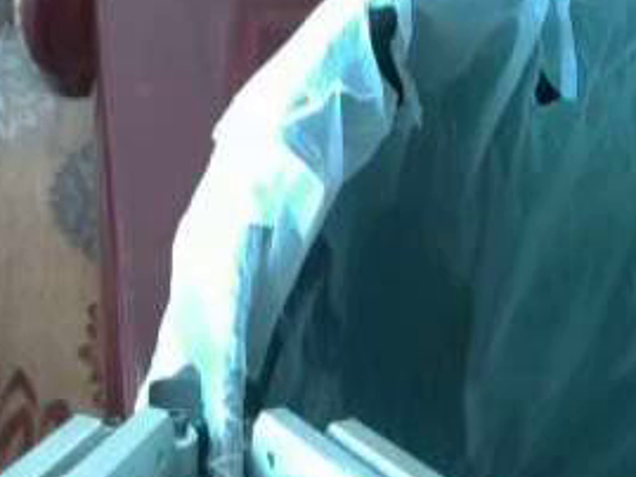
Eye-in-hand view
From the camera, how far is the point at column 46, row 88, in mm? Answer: 1368 mm
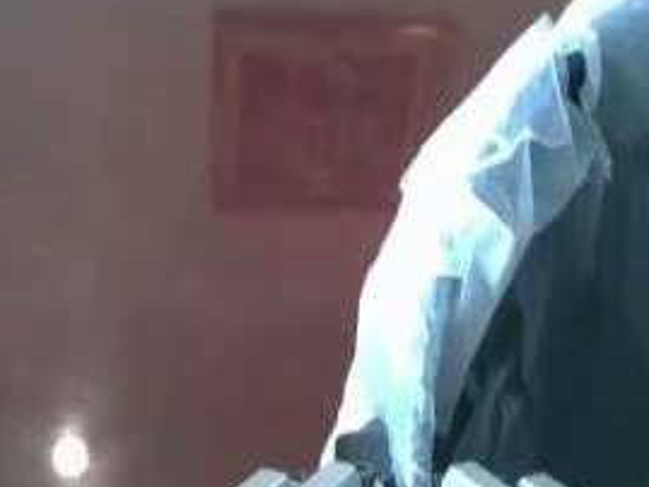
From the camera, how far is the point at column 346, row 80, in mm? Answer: 792 mm
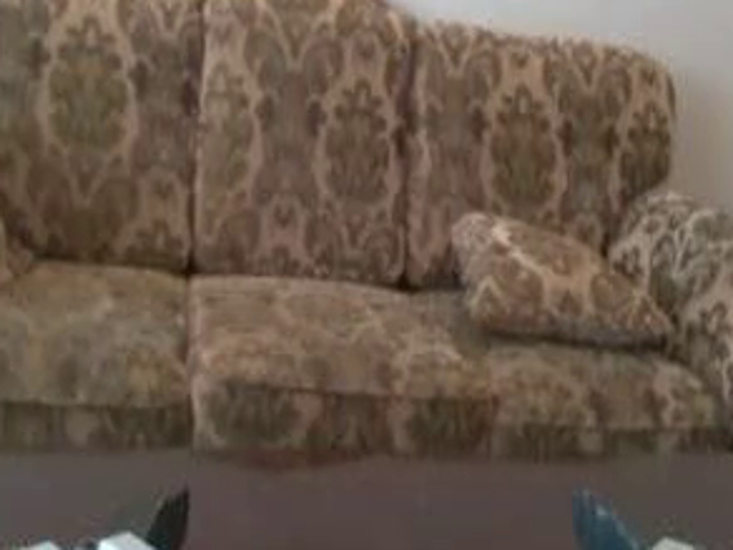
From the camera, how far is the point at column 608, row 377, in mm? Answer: 1653 mm
